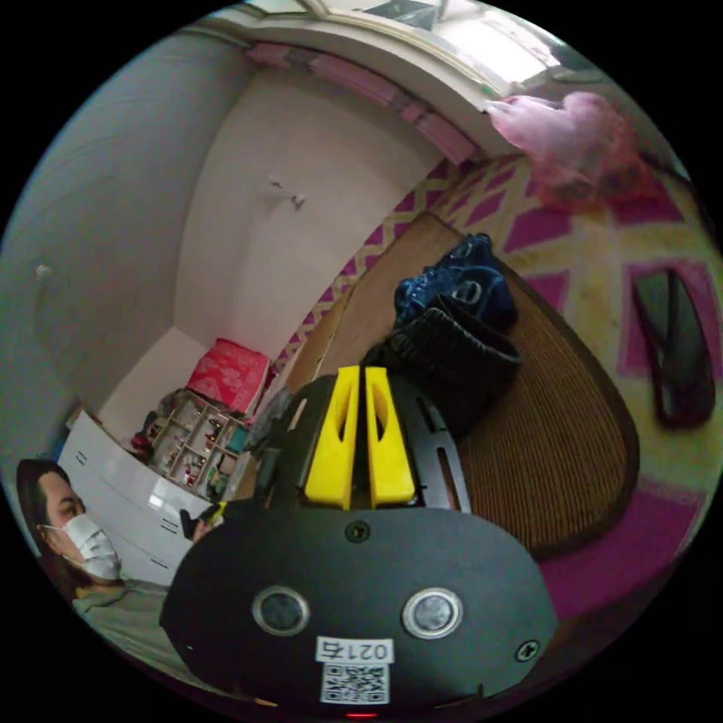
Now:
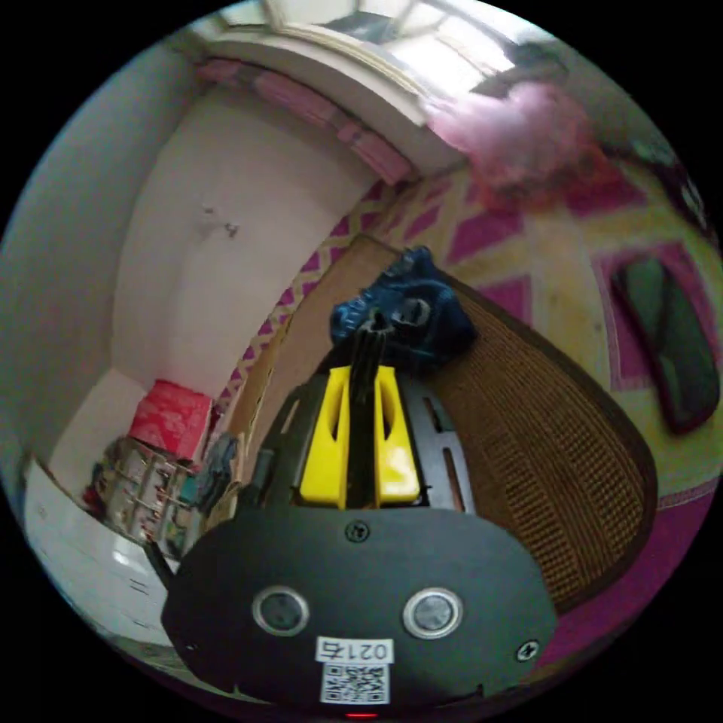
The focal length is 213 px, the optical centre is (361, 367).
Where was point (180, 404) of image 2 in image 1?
[239, 361]
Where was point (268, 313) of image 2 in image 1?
[330, 282]
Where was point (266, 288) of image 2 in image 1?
[330, 258]
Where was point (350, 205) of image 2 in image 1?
[416, 182]
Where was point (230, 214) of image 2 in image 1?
[297, 187]
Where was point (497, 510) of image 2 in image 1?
[509, 461]
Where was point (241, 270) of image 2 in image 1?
[306, 240]
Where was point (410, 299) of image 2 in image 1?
[467, 281]
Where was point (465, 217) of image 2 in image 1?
[524, 208]
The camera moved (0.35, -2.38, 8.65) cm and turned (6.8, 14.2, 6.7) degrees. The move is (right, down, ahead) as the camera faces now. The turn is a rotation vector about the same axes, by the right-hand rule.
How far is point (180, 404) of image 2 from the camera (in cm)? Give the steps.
Match in image 1: (239, 361)
Lens distortion: too large to triangulate
Depth by eye ≈ 266.2 cm
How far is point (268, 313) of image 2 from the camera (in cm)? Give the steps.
Match in image 1: (330, 282)
Lens distortion: too large to triangulate
Depth by eye ≈ 239.3 cm
